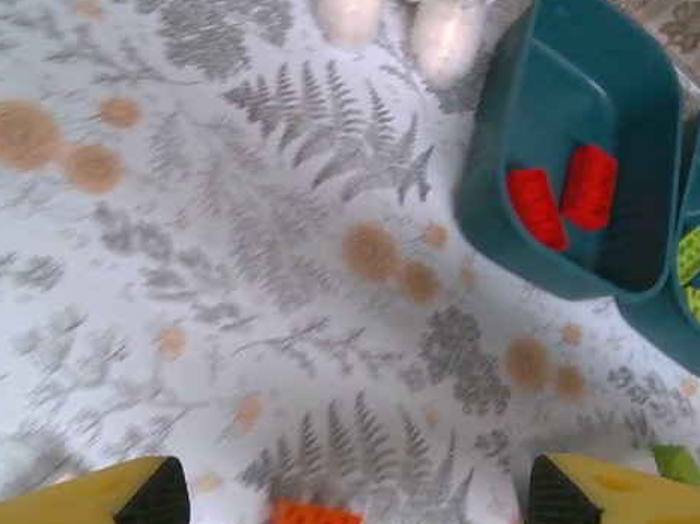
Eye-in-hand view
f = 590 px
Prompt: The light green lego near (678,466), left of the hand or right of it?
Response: right

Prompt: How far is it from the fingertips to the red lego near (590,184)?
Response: roughly 0.433 m

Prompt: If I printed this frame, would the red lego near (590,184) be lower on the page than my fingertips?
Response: no

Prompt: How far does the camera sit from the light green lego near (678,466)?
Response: roughly 0.429 m

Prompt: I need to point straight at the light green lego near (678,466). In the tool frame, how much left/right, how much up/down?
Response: 0.242 m to the right, 0.247 m down

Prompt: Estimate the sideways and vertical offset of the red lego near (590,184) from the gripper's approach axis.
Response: 0.192 m to the right, 0.072 m down

